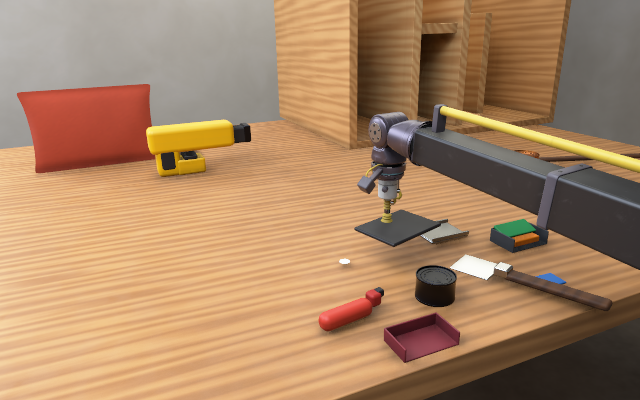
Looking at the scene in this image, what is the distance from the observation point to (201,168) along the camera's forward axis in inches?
63.42

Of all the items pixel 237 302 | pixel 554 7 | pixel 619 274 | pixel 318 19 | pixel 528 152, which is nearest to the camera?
pixel 237 302

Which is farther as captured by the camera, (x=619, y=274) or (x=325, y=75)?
(x=325, y=75)

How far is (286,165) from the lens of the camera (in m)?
1.683

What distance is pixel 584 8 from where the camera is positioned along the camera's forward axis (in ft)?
12.065

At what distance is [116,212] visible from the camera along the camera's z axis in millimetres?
1290

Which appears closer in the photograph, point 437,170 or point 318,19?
point 437,170

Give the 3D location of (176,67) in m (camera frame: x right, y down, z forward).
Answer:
(-0.949, -0.876, 3.134)

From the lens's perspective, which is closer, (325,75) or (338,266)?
(338,266)

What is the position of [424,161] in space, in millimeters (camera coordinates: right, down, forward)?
(182, -67, 823)

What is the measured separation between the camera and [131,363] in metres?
0.707

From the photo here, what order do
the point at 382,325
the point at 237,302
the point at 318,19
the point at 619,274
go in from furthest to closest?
the point at 318,19, the point at 619,274, the point at 237,302, the point at 382,325

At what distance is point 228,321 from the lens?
802mm

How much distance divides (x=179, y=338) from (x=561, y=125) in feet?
13.391

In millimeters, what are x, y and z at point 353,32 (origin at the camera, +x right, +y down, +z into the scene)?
(122, -609, 1723)

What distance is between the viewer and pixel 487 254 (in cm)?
101.0

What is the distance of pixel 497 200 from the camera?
1.310 metres

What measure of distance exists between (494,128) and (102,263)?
82.2 cm

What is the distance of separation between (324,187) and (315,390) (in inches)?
33.65

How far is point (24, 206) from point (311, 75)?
1235mm

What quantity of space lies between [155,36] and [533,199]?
2922 mm

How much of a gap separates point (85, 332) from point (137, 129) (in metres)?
1.092

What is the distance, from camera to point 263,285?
2.987 ft
